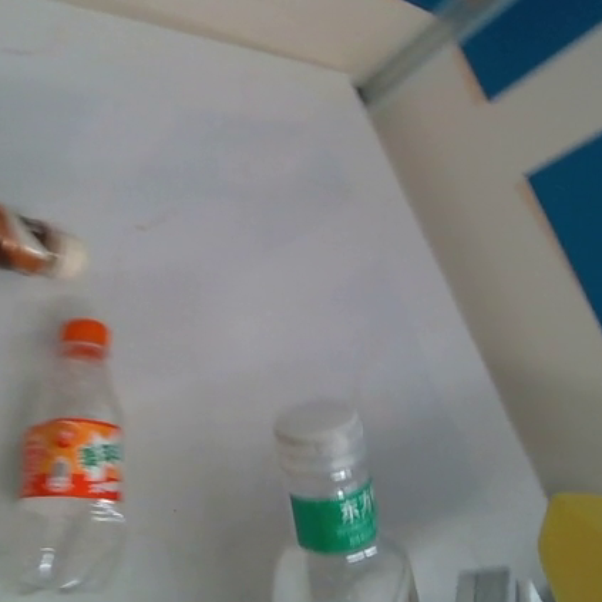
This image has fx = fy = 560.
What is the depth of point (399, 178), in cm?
85.4
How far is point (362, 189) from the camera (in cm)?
70.4
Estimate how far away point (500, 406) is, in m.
0.715
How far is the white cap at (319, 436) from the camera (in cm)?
25.7
